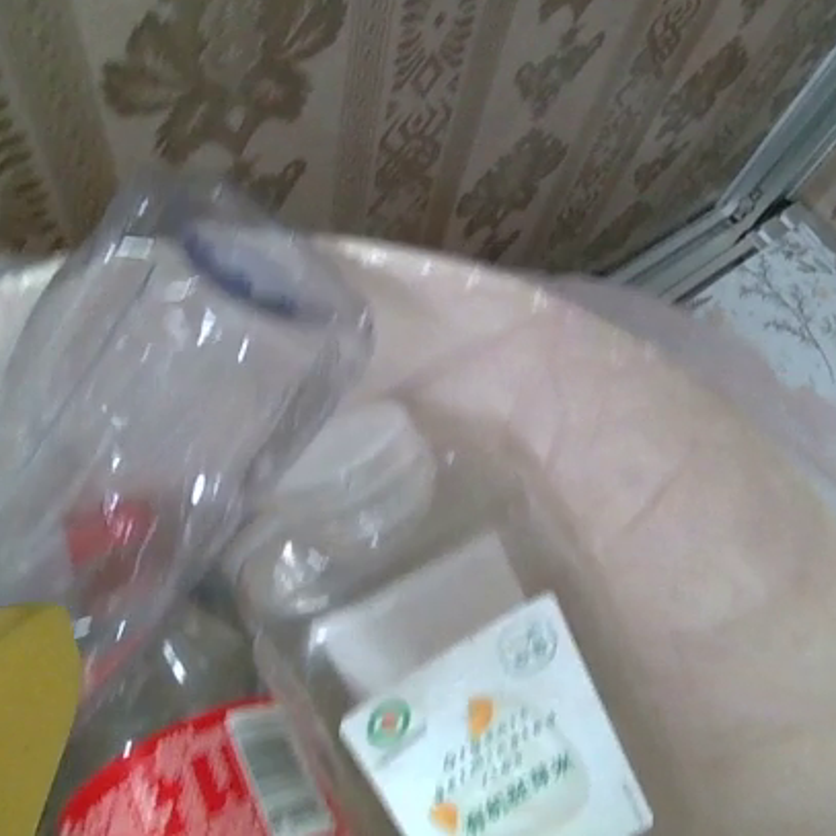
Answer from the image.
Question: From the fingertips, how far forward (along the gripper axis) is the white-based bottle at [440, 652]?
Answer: 0.08 metres.

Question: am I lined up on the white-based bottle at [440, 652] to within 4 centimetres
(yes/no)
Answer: No.

